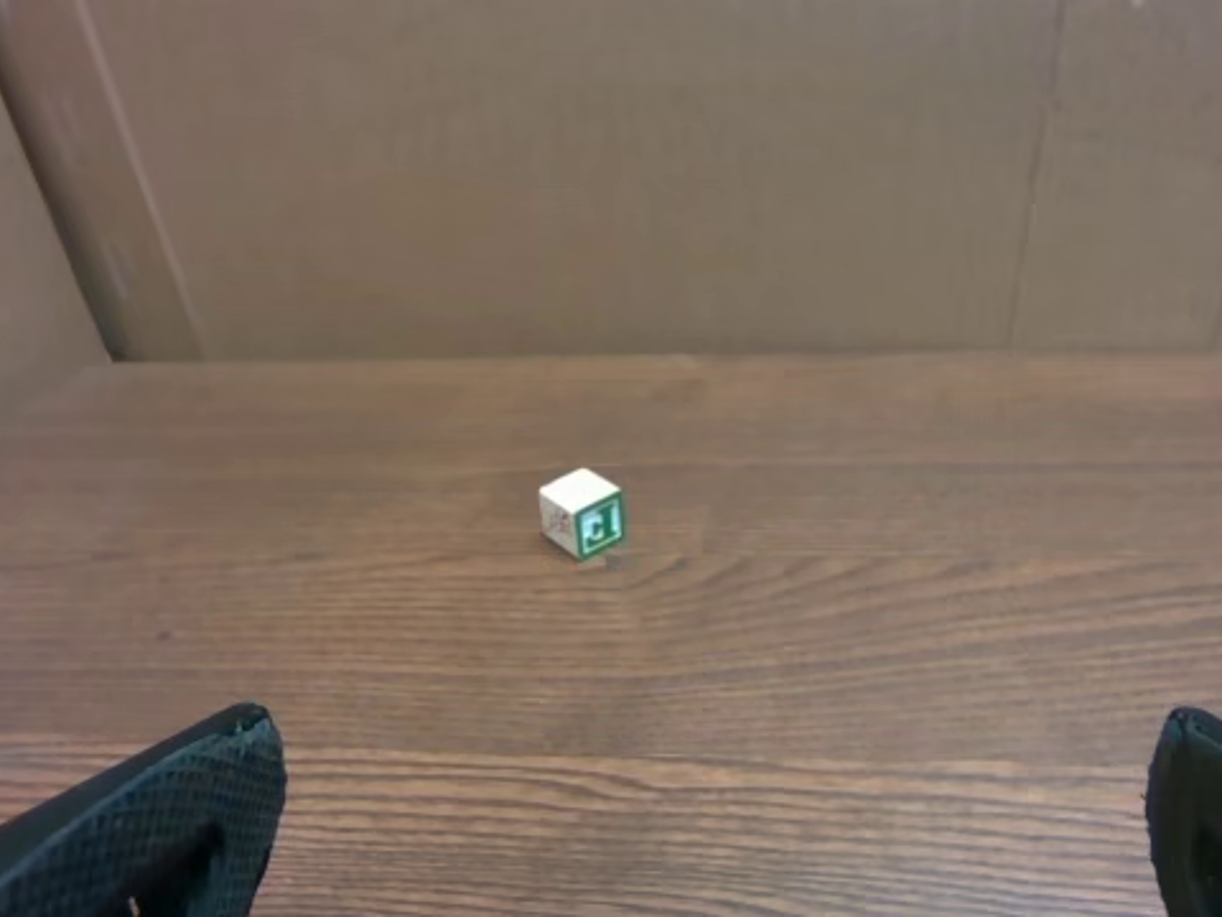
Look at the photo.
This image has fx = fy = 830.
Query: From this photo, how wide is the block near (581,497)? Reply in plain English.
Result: 41 mm wide.
